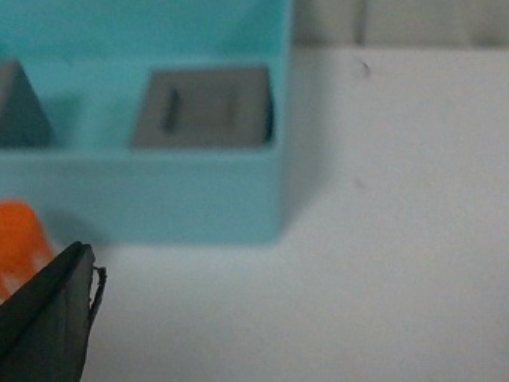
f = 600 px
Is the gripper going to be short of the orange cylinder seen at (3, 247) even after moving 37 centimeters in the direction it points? No.
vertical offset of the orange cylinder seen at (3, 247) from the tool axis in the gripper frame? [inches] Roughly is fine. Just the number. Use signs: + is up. -6
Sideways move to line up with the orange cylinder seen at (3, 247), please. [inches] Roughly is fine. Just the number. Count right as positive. -6
